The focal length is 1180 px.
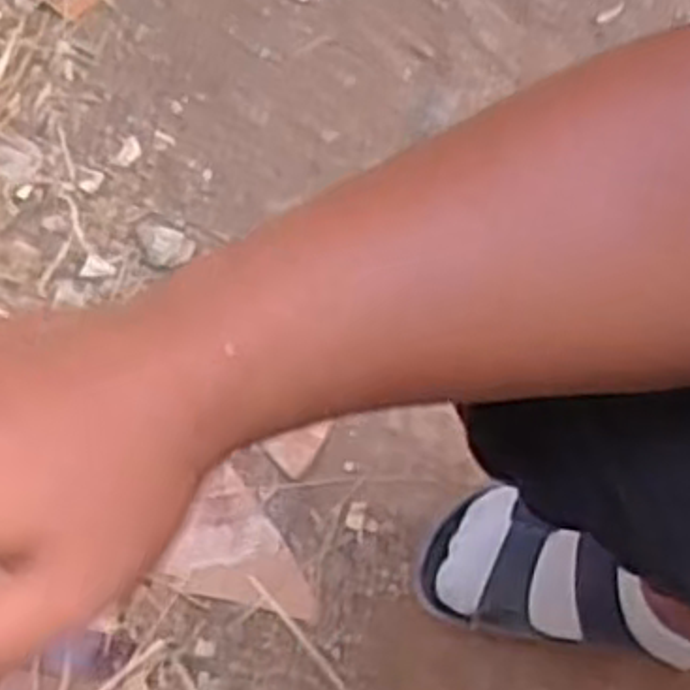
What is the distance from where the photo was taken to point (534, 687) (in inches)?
31.44

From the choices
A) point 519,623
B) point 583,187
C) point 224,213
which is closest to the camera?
point 583,187

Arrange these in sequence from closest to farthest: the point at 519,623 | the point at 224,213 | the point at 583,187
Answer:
the point at 583,187 → the point at 519,623 → the point at 224,213

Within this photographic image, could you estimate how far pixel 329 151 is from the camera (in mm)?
980

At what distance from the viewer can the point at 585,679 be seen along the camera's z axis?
2.590 feet

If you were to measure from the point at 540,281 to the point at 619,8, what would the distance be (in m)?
0.700

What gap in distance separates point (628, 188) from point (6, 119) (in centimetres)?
82.4

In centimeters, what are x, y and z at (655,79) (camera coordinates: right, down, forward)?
(9.2, -7.9, 33.8)

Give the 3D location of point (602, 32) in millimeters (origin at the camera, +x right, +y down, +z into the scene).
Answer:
(215, -262, 957)

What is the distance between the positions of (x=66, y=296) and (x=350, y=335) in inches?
25.89

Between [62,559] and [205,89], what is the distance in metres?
0.747

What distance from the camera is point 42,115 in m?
1.048

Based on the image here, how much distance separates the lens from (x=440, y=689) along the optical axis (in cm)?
81.2

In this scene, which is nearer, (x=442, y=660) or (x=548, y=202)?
(x=548, y=202)

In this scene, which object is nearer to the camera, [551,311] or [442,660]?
[551,311]

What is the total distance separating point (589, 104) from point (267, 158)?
2.181 feet

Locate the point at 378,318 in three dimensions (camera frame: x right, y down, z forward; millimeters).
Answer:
(10, -8, 343)

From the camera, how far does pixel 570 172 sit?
1.095 ft

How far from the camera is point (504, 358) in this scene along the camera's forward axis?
13.81 inches

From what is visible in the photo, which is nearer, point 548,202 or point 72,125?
point 548,202

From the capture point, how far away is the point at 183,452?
1.136 ft

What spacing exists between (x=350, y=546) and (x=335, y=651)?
0.234 ft

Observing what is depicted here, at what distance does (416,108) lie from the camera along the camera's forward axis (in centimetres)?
97.6
